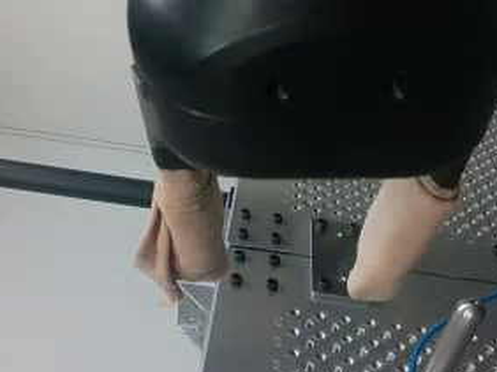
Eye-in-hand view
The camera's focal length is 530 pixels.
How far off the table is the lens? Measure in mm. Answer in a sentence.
The camera is 307 mm above the table.
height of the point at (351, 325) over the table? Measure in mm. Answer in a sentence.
Relative to the table, the height of the point at (351, 325) is 0 mm.
